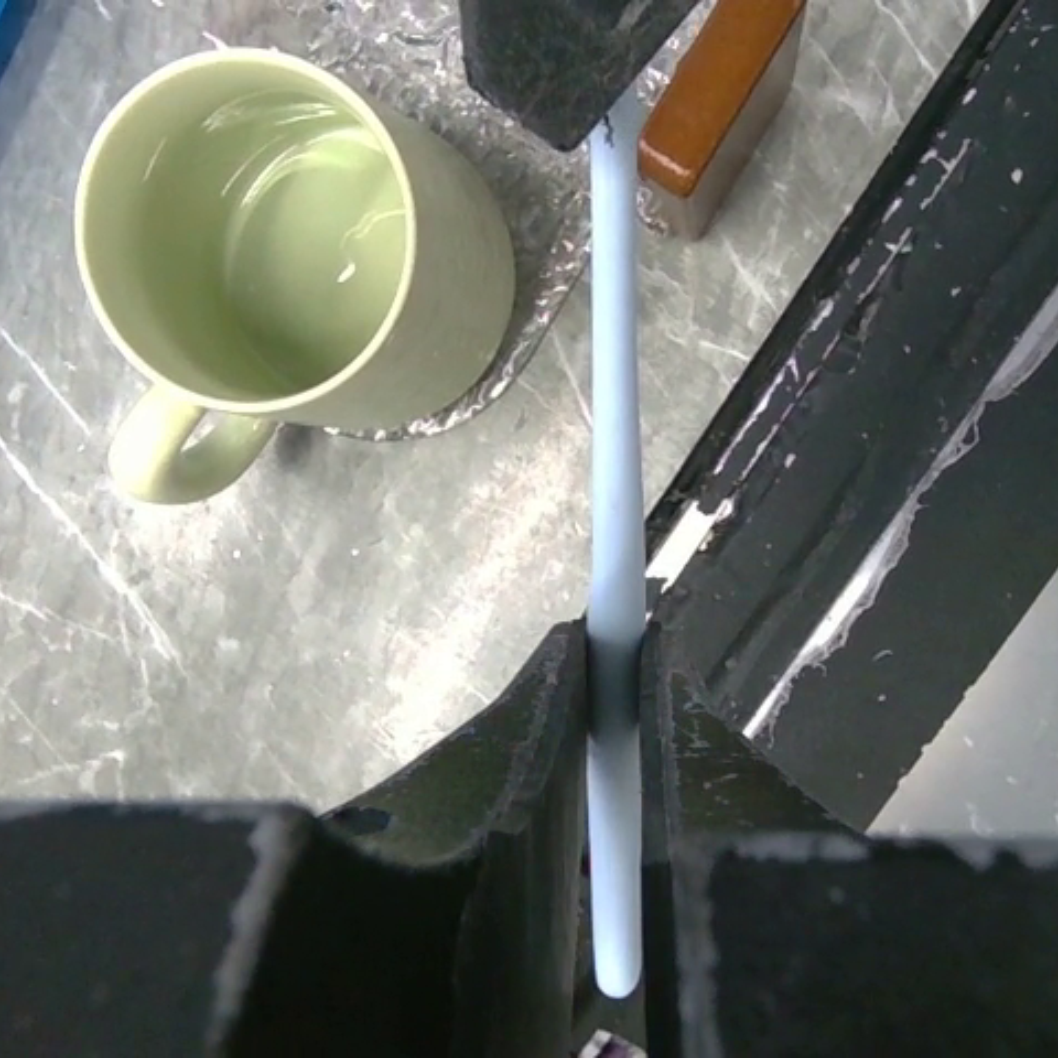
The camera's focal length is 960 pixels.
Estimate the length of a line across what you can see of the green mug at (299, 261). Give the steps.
Physical span ≈ 11.6 cm
Edge pixels: (89, 293), (505, 230)
Span in the image = sqrt((505 - 89)^2 + (293 - 230)^2) = 421 px
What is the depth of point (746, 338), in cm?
32.3
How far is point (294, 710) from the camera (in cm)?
35.2
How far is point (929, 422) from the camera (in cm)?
32.1
